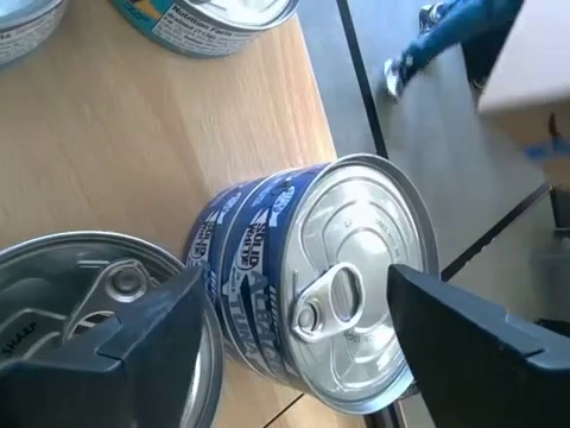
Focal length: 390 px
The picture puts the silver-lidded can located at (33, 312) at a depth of 9.5 cm.
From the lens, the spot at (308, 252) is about 11.6 cm away.
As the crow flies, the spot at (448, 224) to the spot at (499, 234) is 63.7 cm.
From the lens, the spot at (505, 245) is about 259.5 cm away.
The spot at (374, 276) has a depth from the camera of 13.4 cm.
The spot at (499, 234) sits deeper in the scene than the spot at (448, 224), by 40.0 cm.
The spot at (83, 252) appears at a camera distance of 10.4 cm.
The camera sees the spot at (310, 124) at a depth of 20.8 cm.
